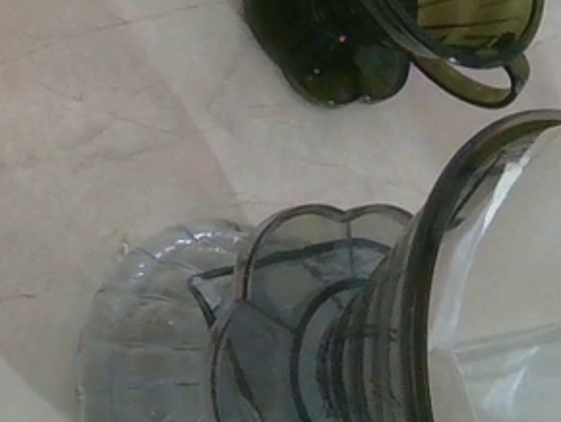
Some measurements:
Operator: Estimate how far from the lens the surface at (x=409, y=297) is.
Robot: Roughly 0.130 metres
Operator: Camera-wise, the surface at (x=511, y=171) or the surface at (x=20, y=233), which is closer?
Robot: The surface at (x=511, y=171)
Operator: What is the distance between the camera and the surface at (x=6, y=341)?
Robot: Roughly 0.253 metres
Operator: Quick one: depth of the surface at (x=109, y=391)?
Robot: Roughly 0.259 metres
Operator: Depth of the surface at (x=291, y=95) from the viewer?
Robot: Roughly 0.341 metres
